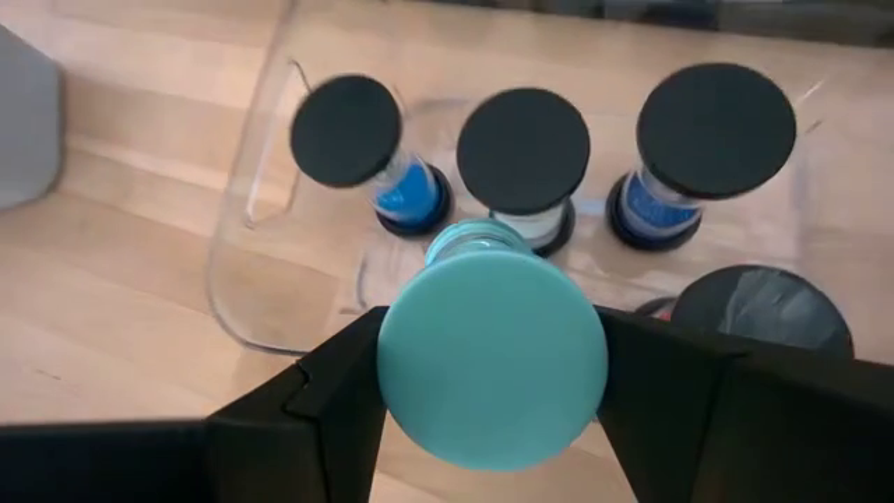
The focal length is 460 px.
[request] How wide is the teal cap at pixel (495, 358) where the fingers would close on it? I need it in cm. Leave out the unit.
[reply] 4.3
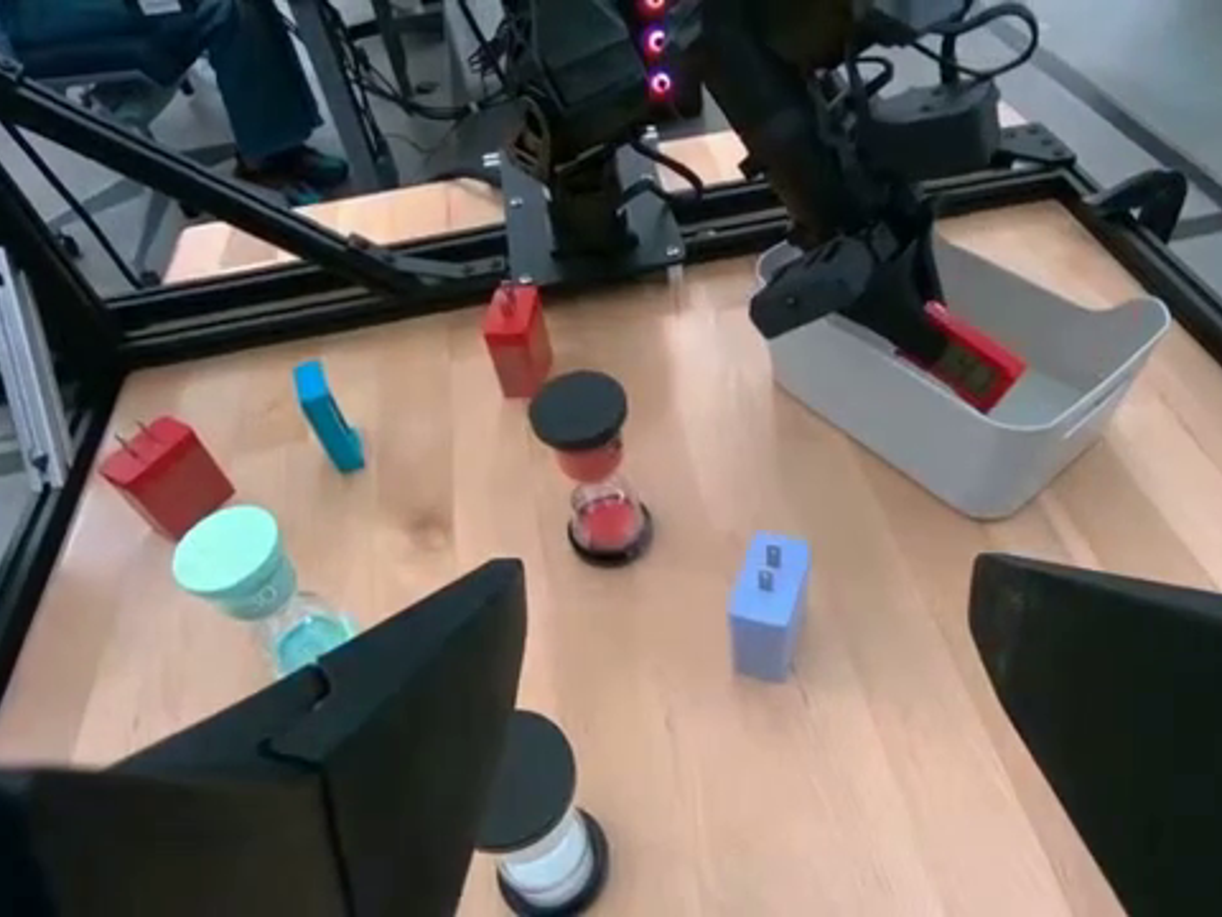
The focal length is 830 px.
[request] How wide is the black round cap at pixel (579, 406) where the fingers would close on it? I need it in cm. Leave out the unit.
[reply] 4.5
